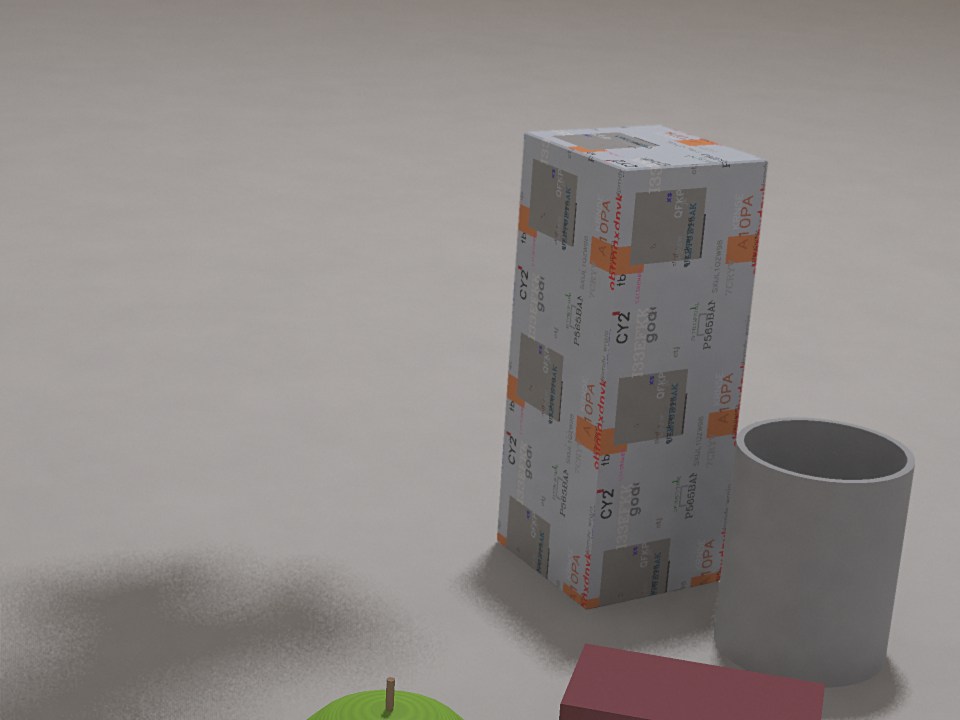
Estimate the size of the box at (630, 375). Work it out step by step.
Actual size ≈ 20.6 cm
Endpoints: (615, 603), (647, 126)
Size in the image = √((647 − 615)² + (603 − 126)²) = 478 px
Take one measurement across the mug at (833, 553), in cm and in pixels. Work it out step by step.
Actual size ≈ 6.8 cm
Endpoints: (725, 537), (899, 564)
Size in the image = √((899 − 725)² + (564 − 537)²) = 176 px
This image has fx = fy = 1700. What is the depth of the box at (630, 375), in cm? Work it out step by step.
Distance = focal length × actual size / size in the image = 1700 × 20.6 / 478 = 73.3 cm
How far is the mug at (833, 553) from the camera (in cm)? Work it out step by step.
Distance = focal length × actual size / size in the image = 1700 × 6.8 / 176 = 65.7 cm
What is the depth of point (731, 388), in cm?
72.1
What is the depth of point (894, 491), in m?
0.650
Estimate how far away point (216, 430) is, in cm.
89.2
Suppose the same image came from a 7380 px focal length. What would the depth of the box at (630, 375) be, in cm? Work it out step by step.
Distance = focal length × actual size / size in the image = 7380 × 20.6 / 478 = 318.1 cm
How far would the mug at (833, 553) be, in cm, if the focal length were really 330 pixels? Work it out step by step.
Distance = focal length × actual size / size in the image = 330 × 6.8 / 176 = 12.8 cm
